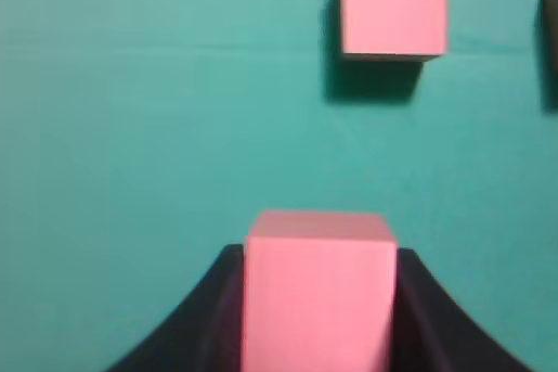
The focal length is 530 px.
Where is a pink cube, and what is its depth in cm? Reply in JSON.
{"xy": [319, 294], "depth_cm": 10.2}
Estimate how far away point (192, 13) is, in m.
0.173
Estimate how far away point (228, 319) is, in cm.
9.3
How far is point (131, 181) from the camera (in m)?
0.178
